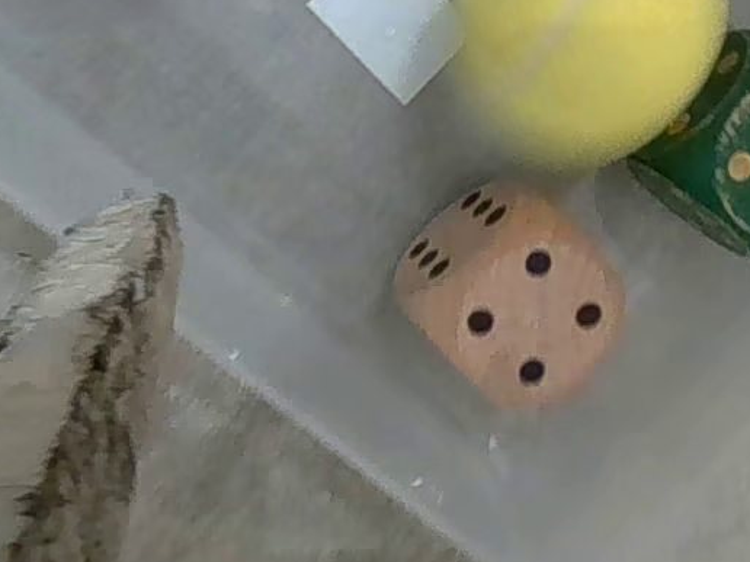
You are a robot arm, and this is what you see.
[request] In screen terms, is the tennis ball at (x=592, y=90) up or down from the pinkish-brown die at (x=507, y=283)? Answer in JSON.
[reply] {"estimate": "up"}
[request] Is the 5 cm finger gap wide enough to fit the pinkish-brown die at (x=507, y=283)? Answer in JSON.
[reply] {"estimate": false}
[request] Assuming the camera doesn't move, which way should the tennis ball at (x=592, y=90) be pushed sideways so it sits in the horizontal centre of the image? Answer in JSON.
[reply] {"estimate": "left"}
